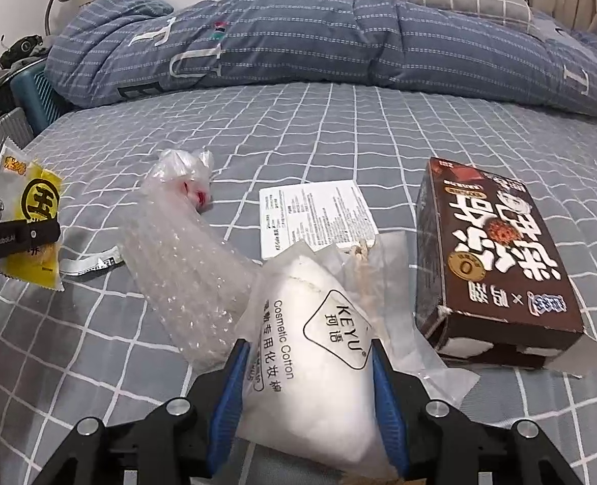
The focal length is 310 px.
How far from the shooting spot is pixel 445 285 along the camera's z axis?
0.441ft

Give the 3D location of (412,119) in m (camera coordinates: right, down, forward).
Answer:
(0.185, -0.208, 0.469)

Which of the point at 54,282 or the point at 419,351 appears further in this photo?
the point at 54,282

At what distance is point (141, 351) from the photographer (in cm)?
17.6

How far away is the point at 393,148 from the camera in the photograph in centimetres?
36.6

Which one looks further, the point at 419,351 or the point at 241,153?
the point at 241,153

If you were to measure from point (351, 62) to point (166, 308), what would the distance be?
62.5cm

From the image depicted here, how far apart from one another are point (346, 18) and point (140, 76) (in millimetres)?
537

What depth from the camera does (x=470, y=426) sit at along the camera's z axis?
5.9 cm

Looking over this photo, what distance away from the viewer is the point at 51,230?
19.0cm

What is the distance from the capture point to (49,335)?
7.02 inches

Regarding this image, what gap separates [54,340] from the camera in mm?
176

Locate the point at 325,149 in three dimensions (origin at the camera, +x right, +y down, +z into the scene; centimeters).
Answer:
(3.2, -11.3, 36.7)

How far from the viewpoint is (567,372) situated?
0.13 m

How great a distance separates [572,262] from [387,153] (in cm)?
23.8

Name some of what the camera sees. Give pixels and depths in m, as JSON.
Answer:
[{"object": "brown snack box", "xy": [492, 256], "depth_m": 0.148}, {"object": "small torn wrapper strip", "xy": [92, 263], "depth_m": 0.233}, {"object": "crumpled plastic bag", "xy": [184, 179], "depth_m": 0.246}, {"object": "white leaflet box", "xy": [316, 218], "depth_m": 0.192}, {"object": "white cosmetic cotton bag", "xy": [314, 352], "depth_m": 0.096}]

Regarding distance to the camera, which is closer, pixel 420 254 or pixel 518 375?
pixel 518 375

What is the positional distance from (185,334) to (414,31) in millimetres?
695
